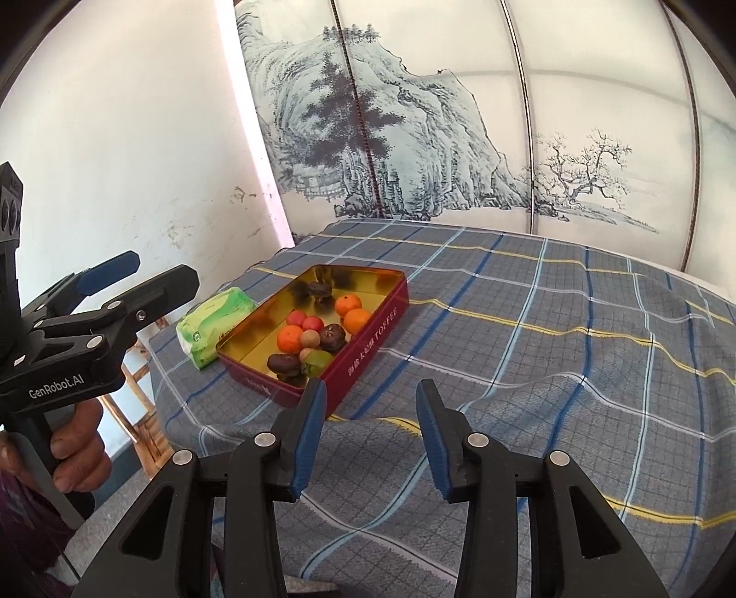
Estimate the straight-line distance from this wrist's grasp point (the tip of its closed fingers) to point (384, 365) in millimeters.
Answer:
202

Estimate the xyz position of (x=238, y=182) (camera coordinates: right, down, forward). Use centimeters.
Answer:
(-56.2, -55.5, 103.2)

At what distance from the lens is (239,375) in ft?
1.042

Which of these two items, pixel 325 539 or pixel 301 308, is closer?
pixel 325 539

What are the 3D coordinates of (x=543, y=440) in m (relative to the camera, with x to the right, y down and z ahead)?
(0.158, 0.117, 0.202)

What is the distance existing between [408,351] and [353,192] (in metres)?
0.757

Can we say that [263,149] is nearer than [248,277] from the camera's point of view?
No

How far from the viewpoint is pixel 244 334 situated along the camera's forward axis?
377mm

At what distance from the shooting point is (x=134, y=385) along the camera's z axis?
2.194ft

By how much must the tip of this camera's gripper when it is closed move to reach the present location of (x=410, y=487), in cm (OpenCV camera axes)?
(3.3, 10.9, 7.1)

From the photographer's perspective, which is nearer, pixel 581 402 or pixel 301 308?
pixel 581 402

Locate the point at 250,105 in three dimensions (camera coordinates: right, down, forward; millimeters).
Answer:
(-498, -867, 873)

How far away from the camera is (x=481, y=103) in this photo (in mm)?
546

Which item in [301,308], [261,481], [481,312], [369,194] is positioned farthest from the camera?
[369,194]

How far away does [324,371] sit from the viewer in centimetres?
26.6

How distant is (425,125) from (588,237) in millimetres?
544

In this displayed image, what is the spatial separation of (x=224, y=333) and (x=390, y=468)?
30.4 cm

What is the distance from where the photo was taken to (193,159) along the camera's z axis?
84.0 cm

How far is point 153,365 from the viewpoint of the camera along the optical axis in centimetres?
40.9

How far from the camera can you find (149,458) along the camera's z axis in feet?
1.979

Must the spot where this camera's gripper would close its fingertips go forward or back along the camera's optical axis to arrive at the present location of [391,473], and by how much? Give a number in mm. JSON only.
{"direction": "forward", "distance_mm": 83}

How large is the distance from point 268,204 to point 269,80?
1.890 feet

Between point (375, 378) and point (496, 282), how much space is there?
264 millimetres

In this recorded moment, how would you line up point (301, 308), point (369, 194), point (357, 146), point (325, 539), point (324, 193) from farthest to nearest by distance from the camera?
point (324, 193) > point (369, 194) > point (357, 146) > point (301, 308) > point (325, 539)

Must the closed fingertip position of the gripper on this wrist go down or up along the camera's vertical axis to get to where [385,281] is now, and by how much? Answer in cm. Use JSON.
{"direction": "up", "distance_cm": 8.3}

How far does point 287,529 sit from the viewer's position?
17.5cm

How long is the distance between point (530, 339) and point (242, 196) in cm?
119.1
